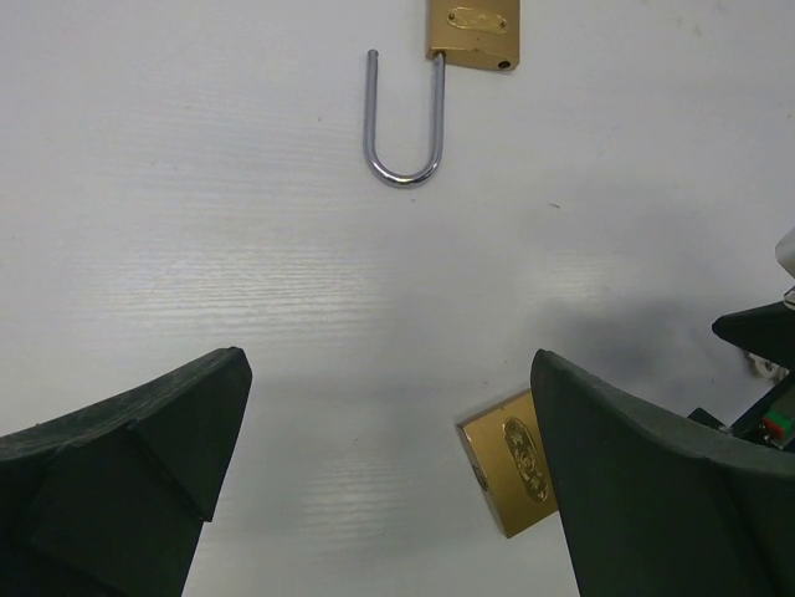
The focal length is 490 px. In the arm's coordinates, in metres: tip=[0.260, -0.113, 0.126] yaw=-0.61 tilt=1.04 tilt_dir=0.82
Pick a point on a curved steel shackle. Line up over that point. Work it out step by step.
Curved steel shackle: at (404, 180)
Where the gripper would land: (346, 360)
Offset right in the picture ≈ 0.030 m
Offset up in the picture ≈ 0.102 m
Picture right, in the arm's axes = (cos(yaw), sin(yaw)) = (cos(-0.61), sin(-0.61)) = (0.820, -0.573)
Picture up, in the arm's axes = (-sin(yaw), cos(yaw)) = (0.573, 0.820)
Move = offset right × picture right + offset up × picture up = 0.030 × (0.820, -0.573) + 0.102 × (0.573, 0.820) = (0.083, 0.066) m
New position = tip + move = (0.260, -0.113) + (0.083, 0.066) = (0.343, -0.047) m
Length of the move = √(0.083² + 0.066²) = 0.106 m
Already lined up (within 0.02 m)? 0.106 ≥ 0.02, so no
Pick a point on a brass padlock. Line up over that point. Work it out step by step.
Brass padlock: at (476, 31)
Where the gripper would land: (346, 360)
Offset right in the picture ≈ 0.070 m
Offset up in the picture ≈ 0.194 m
Picture right, in the arm's axes = (cos(yaw), sin(yaw)) = (cos(-0.61), sin(-0.61)) = (0.820, -0.573)
Picture up, in the arm's axes = (-sin(yaw), cos(yaw)) = (0.573, 0.820)
Move = offset right × picture right + offset up × picture up = 0.070 × (0.820, -0.573) + 0.194 × (0.573, 0.820) = (0.169, 0.119) m
New position = tip + move = (0.260, -0.113) + (0.169, 0.119) = (0.429, 0.006) m
Length of the move = √(0.169² + 0.119²) = 0.207 m
Already lined up (within 0.02 m)? 0.207 ≥ 0.02, so no
